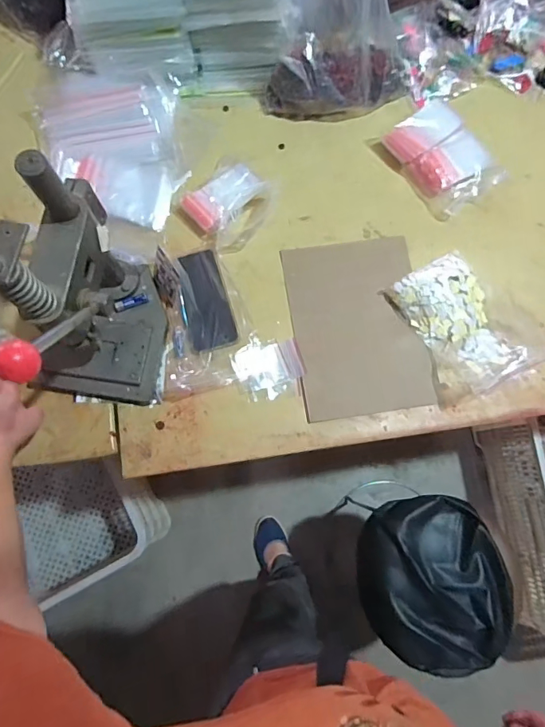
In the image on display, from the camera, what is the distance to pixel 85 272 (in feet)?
1.724

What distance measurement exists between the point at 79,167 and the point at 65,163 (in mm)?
22

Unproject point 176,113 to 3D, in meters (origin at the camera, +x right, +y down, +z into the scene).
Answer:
(-0.165, -0.429, 0.773)

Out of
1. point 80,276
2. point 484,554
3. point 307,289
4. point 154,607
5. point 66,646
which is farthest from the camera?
point 154,607

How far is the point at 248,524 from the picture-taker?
1.340 m

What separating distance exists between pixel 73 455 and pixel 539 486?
107.0cm

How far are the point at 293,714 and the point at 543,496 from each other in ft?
3.424

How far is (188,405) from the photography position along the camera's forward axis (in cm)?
67.0

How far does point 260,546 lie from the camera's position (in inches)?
52.25

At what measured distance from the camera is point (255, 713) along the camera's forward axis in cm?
29.9

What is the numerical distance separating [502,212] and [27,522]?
1.422 m

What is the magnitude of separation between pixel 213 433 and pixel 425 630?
0.567 m

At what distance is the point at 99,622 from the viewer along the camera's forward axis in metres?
1.316

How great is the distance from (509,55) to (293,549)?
1.262 metres

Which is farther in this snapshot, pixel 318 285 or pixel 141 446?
pixel 318 285

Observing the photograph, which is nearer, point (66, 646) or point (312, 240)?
point (312, 240)

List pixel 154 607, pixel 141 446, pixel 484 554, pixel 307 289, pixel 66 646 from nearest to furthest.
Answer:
pixel 141 446 → pixel 307 289 → pixel 484 554 → pixel 66 646 → pixel 154 607

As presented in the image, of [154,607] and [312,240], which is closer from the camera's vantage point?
[312,240]

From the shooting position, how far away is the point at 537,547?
1.153m

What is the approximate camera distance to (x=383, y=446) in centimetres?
141.3

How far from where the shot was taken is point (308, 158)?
2.485 ft

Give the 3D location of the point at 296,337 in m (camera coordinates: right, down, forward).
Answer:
(0.036, -0.040, 0.697)

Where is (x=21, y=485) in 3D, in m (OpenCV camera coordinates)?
(-0.733, 0.358, 1.317)
